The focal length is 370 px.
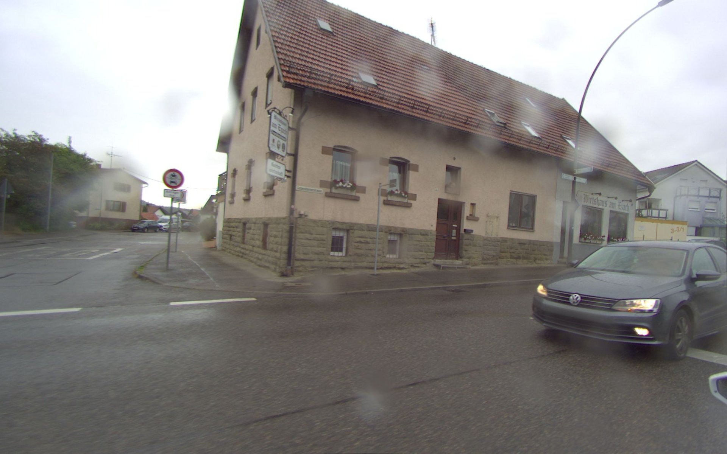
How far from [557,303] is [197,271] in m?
9.48

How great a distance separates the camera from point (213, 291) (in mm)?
8374

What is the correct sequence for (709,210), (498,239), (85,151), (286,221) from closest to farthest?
1. (286,221)
2. (498,239)
3. (85,151)
4. (709,210)

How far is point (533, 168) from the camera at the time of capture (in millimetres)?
16625

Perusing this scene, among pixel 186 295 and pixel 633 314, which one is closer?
pixel 633 314

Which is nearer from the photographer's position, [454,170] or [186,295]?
[186,295]

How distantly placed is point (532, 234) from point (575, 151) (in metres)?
3.83

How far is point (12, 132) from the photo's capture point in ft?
102

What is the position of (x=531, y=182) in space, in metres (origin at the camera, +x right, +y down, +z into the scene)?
(7.31, -2.01, 16.53)

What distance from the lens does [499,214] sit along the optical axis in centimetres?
1561

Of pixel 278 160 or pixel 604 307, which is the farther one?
pixel 278 160

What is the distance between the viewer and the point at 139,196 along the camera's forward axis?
5344 cm

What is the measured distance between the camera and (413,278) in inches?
435

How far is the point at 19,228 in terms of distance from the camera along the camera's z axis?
24934 mm

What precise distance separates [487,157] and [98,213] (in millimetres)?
48328

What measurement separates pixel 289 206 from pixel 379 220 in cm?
321

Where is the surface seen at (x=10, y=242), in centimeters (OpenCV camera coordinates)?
(-1851, 62, 1942)

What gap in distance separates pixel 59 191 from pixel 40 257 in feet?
64.4

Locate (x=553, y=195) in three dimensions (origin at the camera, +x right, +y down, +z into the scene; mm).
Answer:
(8775, -1571, 17493)

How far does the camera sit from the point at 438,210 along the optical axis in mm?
16620

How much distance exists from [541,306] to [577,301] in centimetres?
44

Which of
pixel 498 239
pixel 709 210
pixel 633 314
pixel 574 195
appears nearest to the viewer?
pixel 633 314

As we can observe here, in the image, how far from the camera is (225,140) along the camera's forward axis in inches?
773
